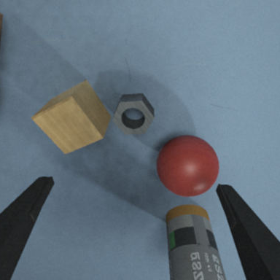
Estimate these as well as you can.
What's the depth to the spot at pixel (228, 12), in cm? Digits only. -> 12.7
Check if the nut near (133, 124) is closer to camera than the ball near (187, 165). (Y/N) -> N
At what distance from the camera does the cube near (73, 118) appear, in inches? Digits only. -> 5.3
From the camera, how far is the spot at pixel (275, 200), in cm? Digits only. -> 23.9
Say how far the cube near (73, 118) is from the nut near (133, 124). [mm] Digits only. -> 56
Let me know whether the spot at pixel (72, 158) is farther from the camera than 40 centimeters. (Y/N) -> N
